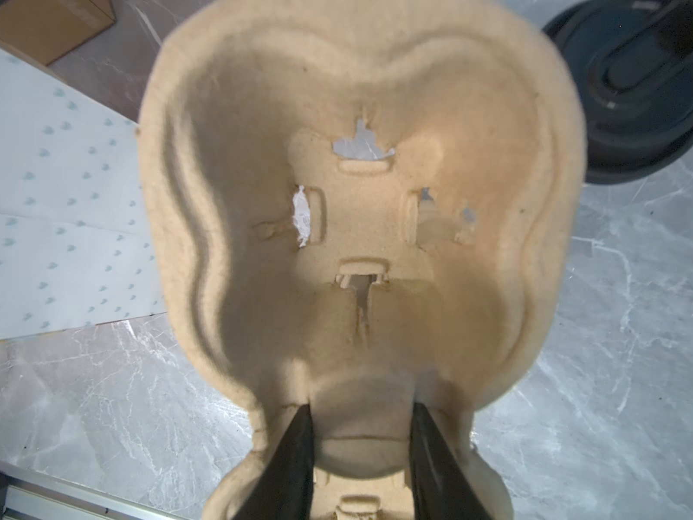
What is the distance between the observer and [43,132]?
13.7 centimetres

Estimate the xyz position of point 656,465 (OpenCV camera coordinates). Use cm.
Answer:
(24.5, 15.1, 21.8)

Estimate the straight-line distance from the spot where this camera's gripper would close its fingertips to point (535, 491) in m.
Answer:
0.24

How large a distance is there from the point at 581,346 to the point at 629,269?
2.80 inches

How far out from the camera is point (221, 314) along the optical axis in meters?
0.09

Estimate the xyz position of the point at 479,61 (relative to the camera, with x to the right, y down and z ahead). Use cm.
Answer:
(3.1, -4.2, 6.4)

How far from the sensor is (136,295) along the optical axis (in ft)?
0.65

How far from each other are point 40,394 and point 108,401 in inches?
3.23

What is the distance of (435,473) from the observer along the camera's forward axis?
0.07 m

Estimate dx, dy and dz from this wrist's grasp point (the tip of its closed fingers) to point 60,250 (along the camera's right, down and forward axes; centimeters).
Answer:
(-14.7, -5.3, 5.6)

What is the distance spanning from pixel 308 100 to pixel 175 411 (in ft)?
1.06

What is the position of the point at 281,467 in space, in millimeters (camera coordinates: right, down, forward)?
(-15, 45, 70)

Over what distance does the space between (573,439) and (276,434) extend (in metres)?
0.27

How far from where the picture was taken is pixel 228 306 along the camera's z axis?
8.7 cm

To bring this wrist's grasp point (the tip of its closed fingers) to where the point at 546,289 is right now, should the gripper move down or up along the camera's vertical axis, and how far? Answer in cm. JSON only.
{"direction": "up", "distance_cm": 4.2}

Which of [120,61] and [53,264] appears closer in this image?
[53,264]

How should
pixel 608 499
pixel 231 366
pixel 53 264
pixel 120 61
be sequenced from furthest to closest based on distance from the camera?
pixel 120 61 > pixel 608 499 > pixel 53 264 > pixel 231 366

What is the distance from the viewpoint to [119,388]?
312 mm

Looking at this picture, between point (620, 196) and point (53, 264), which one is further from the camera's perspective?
point (620, 196)

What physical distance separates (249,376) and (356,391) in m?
0.03

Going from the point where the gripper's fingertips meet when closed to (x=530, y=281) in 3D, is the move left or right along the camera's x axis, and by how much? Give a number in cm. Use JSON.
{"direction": "right", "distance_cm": 4.2}

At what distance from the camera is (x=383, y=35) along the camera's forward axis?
6.2 cm

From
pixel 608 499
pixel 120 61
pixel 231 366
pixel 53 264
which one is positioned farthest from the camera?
pixel 120 61

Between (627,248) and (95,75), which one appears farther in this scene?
(95,75)

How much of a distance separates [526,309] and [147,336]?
13.60 inches

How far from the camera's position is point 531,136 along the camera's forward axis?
6.6 cm

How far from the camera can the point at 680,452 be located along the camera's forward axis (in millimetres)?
215
